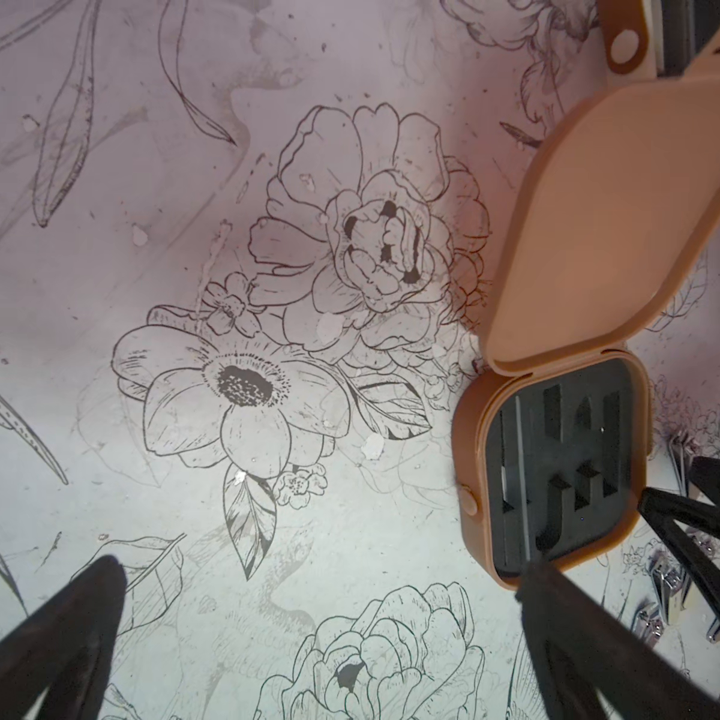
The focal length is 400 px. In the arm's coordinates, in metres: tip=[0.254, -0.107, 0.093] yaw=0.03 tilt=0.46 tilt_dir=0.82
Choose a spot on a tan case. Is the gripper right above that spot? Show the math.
Tan case: at (641, 166)
Where the gripper would land: (260, 450)
Offset right in the picture ≈ 0.132 m
Offset up in the picture ≈ 0.105 m
Picture right, in the arm's axes = (cos(yaw), sin(yaw)) = (cos(0.03), sin(0.03)) = (1.000, 0.030)
Picture up, in the arm's axes = (-sin(yaw), cos(yaw)) = (-0.030, 1.000)
Move = offset right × picture right + offset up × picture up = 0.132 × (1.000, 0.030) + 0.105 × (-0.030, 1.000) = (0.129, 0.109) m
Target = tip + move = (0.254, -0.107) + (0.129, 0.109) = (0.383, 0.002) m
Distance to move = √(0.129² + 0.109²) = 0.169 m
Lined up (within 0.02 m)? 0.169 ≥ 0.02, so no
